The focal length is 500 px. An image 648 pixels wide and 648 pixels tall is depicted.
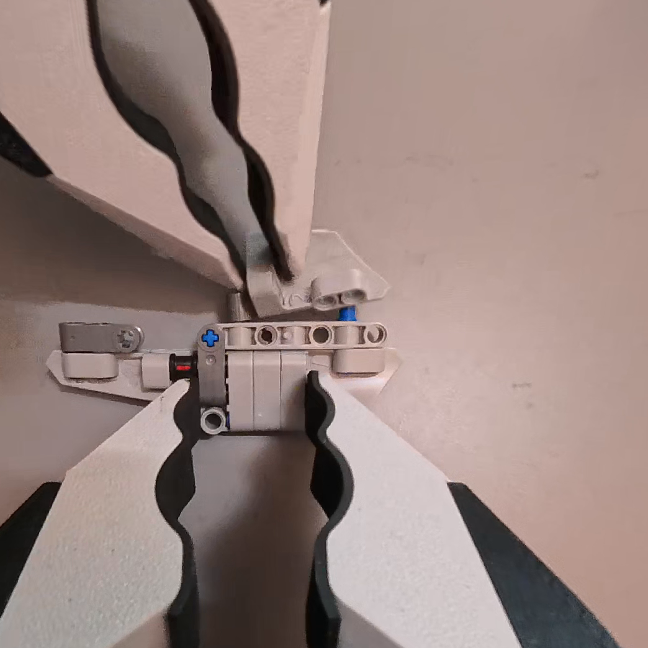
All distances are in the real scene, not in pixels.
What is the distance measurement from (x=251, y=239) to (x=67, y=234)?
2.49 inches

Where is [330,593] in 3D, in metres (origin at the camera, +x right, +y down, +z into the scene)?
(0.001, 0.039, 0.067)

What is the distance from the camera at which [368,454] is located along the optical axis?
9.9cm

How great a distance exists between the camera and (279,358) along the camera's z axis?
14.5 cm

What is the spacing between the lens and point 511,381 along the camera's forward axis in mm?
167

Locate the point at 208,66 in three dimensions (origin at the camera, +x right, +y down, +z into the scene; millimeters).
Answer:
(-41, -84, 187)

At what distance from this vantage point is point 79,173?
0.104 m

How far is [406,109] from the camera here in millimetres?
191

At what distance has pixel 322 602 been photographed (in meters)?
0.065

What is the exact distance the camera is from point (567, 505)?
15.8cm

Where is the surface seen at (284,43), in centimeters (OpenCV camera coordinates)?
(-0.9, -5.1, 10.8)

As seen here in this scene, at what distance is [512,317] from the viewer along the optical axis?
0.174 metres

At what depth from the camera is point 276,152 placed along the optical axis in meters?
0.119
